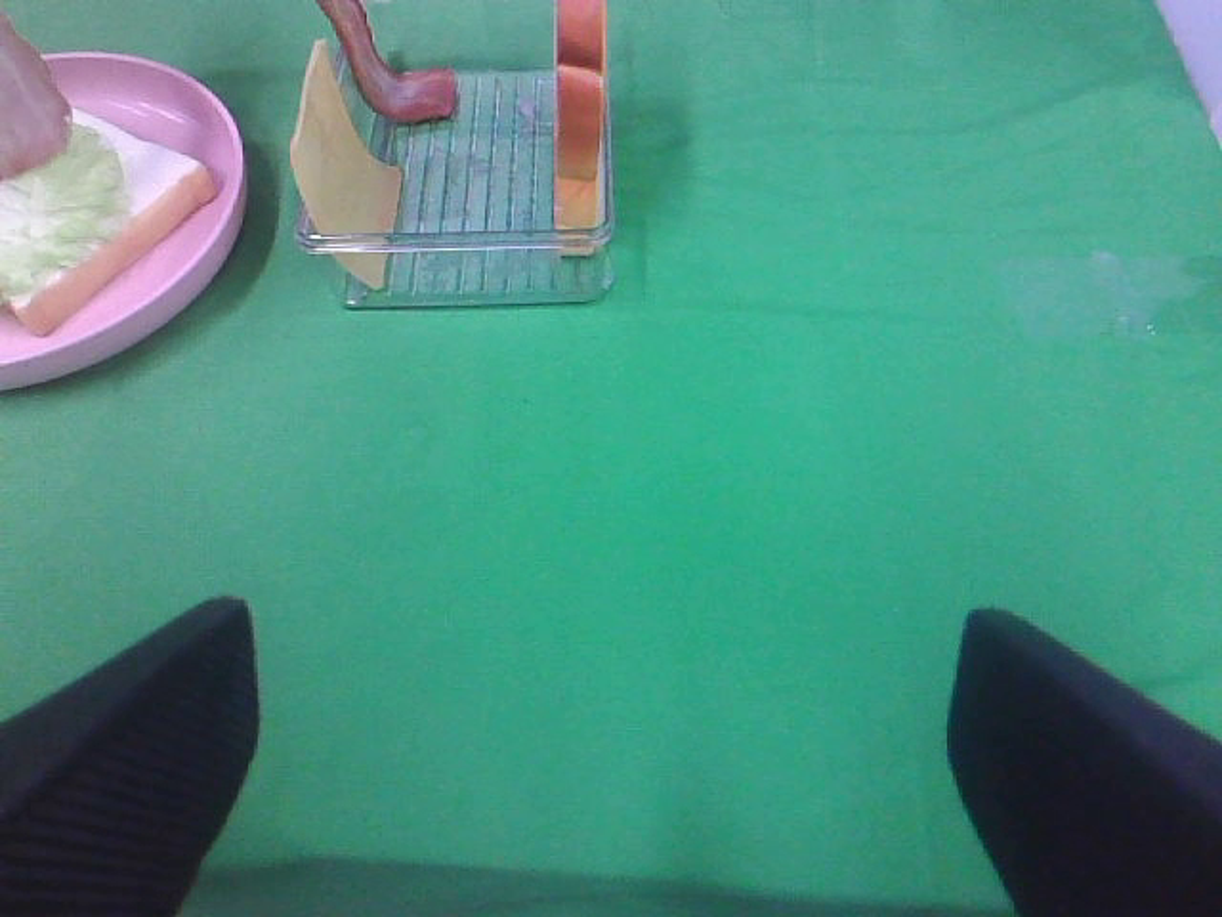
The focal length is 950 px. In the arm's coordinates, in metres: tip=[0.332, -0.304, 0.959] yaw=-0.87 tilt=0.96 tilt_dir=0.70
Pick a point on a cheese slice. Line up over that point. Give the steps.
Cheese slice: at (167, 186)
Going straight down, the gripper lands at: (595, 914)
Offset right in the picture ≈ -0.194 m
Offset up in the picture ≈ 0.296 m
Picture right, in the arm's axes = (cos(yaw), sin(yaw)) = (cos(-0.87), sin(-0.87)) = (0.645, -0.764)
Picture up, in the arm's axes = (-sin(yaw), cos(yaw)) = (0.764, 0.645)
Move = offset right × picture right + offset up × picture up = -0.194 × (0.645, -0.764) + 0.296 × (0.764, 0.645) = (0.101, 0.339) m
Goal = tip + move = (0.332, -0.304) + (0.101, 0.339) = (0.433, 0.035) m
Distance to move = √(0.101² + 0.339²) = 0.354 m
Lined up before moving (within 0.02 m)? 0.354 ≥ 0.02, so no
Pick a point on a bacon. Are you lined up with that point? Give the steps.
Bacon: at (413, 96)
Going straight down, the gripper lands at: (595, 914)
Offset right in the picture ≈ -0.093 m
Offset up in the picture ≈ 0.377 m
Picture right, in the arm's axes = (cos(yaw), sin(yaw)) = (cos(-0.87), sin(-0.87)) = (0.645, -0.764)
Picture up, in the arm's axes = (-sin(yaw), cos(yaw)) = (0.764, 0.645)
Move = offset right × picture right + offset up × picture up = -0.093 × (0.645, -0.764) + 0.377 × (0.764, 0.645) = (0.228, 0.314) m
Goal = tip + move = (0.332, -0.304) + (0.228, 0.314) = (0.560, 0.010) m
Distance to move = √(0.228² + 0.314²) = 0.388 m
Lined up (within 0.02 m)? 0.388 ≥ 0.02, so no
